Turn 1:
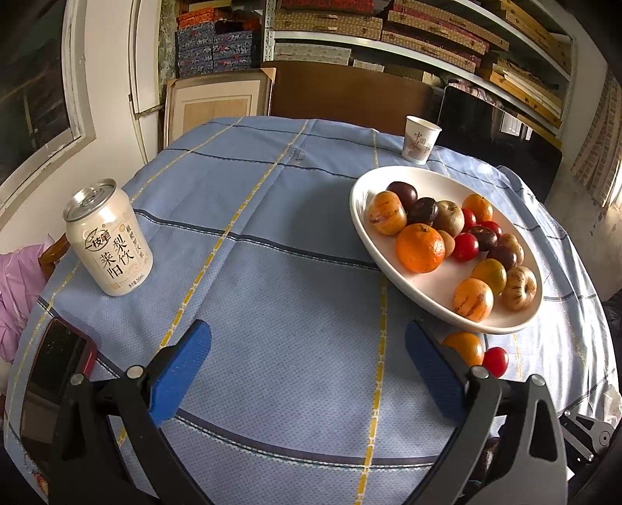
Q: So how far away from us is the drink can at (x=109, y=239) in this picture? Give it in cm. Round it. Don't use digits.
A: thirteen centimetres
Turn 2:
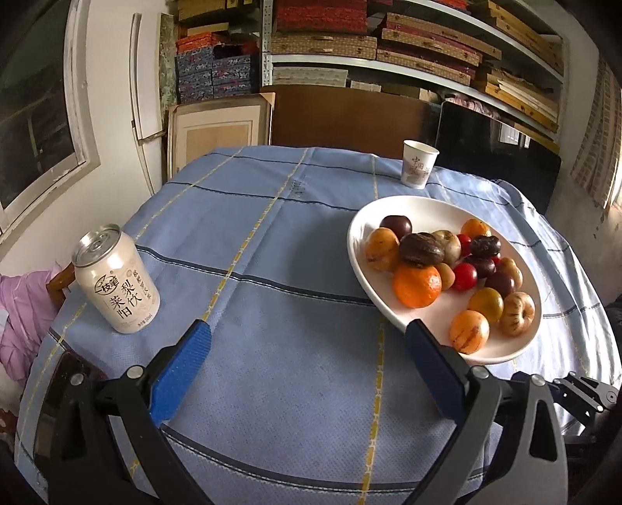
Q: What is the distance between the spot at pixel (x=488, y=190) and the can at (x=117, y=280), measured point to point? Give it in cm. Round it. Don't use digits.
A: seventy-three centimetres
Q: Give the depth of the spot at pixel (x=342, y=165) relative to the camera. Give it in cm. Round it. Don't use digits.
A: forty-eight centimetres
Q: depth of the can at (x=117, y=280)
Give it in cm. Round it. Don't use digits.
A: fourteen centimetres
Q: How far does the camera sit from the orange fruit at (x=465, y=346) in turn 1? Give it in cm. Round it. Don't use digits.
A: thirteen centimetres
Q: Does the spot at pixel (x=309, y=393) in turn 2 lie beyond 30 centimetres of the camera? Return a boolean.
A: false
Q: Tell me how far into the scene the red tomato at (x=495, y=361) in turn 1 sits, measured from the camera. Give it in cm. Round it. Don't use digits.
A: thirteen centimetres
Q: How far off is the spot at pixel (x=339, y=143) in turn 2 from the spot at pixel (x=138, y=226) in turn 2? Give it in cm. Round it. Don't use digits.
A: one hundred twelve centimetres
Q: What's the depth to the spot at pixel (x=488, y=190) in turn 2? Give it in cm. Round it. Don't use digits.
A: forty-eight centimetres
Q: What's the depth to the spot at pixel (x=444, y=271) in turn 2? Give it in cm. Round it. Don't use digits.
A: twenty-one centimetres
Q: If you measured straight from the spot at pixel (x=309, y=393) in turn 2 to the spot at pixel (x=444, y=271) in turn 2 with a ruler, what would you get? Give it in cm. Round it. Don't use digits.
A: seventeen centimetres
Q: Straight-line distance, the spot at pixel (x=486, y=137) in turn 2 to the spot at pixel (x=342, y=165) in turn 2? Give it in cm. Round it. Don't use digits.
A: one hundred five centimetres
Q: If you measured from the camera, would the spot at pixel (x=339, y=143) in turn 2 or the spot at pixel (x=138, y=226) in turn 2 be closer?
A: the spot at pixel (x=138, y=226) in turn 2
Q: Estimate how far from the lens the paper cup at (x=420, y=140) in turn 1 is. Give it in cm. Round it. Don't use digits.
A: thirty-eight centimetres
